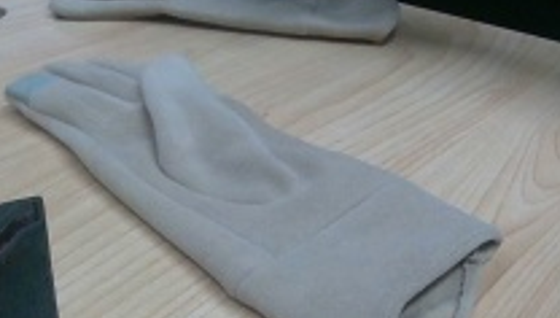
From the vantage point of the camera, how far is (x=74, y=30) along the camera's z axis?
0.404 m

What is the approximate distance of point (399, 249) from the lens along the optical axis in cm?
20.9

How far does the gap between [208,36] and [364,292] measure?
0.840ft

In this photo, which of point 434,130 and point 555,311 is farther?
point 434,130

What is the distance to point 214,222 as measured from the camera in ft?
0.721

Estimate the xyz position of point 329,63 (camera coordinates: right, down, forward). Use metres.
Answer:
(0.030, -0.058, 0.361)

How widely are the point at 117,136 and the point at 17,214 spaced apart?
0.196 m

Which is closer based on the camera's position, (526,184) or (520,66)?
(526,184)

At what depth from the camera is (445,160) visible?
26.4cm

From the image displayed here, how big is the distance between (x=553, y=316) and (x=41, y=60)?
307mm

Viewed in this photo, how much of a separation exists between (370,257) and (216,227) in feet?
0.188

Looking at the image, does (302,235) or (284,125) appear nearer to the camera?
(302,235)

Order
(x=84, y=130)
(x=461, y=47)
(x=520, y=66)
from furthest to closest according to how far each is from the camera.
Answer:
(x=461, y=47)
(x=520, y=66)
(x=84, y=130)

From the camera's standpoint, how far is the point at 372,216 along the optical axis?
226mm

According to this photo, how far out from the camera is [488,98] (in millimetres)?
326

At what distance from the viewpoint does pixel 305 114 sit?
300 millimetres

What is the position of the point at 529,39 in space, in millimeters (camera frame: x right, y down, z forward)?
(174, -83, 413)

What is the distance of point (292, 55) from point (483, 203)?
0.176 meters

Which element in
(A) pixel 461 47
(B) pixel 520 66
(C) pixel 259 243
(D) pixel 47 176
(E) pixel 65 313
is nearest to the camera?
(E) pixel 65 313

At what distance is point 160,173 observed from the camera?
250mm

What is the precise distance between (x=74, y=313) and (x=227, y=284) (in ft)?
0.159

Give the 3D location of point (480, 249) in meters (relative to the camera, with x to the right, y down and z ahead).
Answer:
(0.071, 0.032, 0.203)

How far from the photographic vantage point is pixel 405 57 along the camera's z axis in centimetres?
37.4
